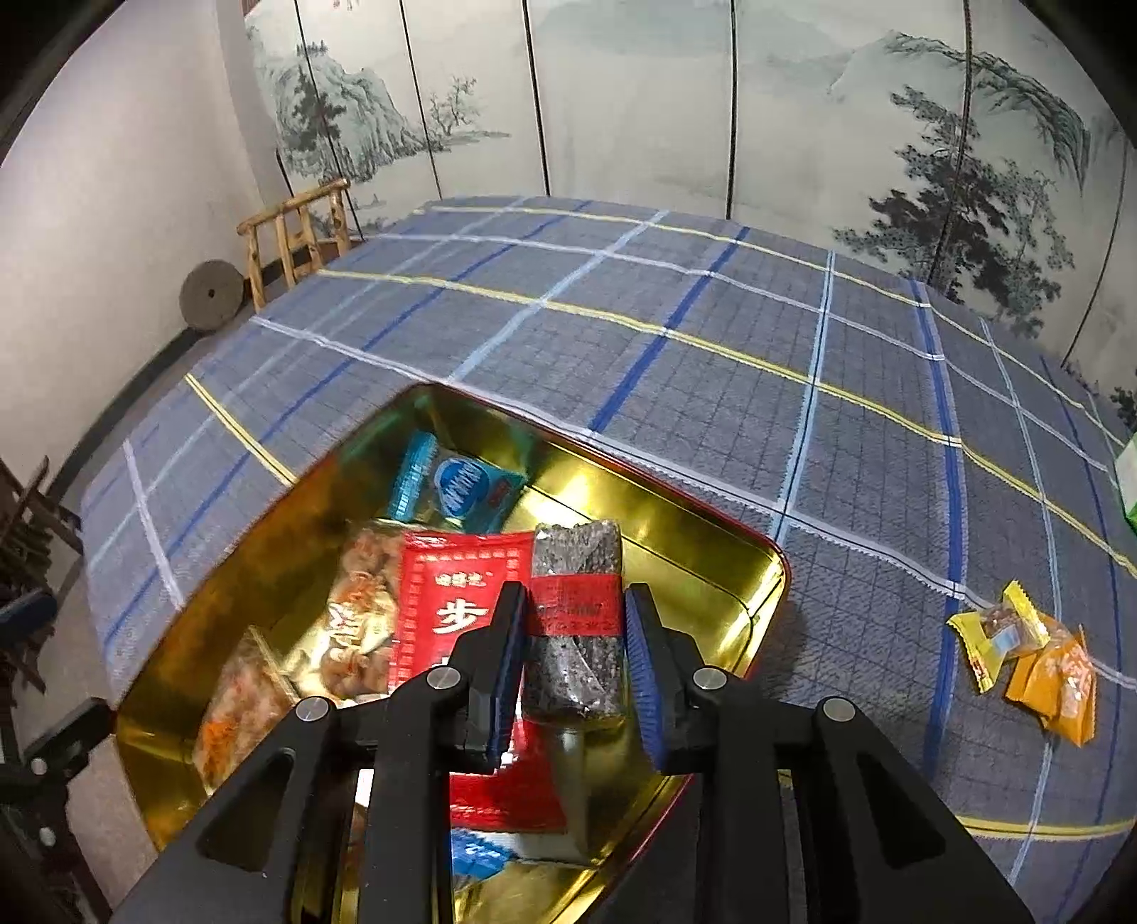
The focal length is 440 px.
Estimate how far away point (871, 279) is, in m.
0.346
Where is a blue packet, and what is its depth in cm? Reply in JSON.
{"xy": [463, 492], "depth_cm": 18.1}
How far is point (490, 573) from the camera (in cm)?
14.8
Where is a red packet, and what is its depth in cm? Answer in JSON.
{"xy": [455, 576], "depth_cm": 15.0}
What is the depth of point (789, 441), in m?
0.215
